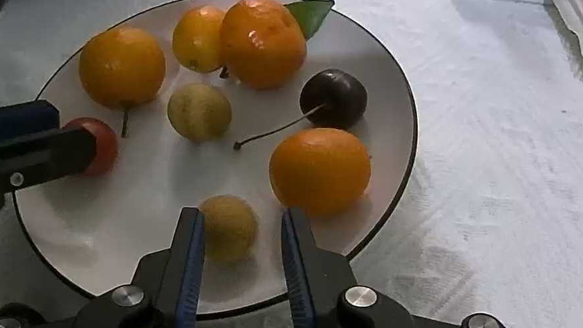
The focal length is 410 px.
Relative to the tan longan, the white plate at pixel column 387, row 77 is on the right in the image.
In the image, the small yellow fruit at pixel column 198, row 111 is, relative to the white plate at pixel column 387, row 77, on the left.
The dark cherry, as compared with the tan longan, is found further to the right in the image.
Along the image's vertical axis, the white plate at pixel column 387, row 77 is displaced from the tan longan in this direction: up.
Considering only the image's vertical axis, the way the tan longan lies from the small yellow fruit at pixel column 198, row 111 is down.
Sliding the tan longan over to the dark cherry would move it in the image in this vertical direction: up.
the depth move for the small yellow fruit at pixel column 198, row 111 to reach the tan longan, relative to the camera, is closer
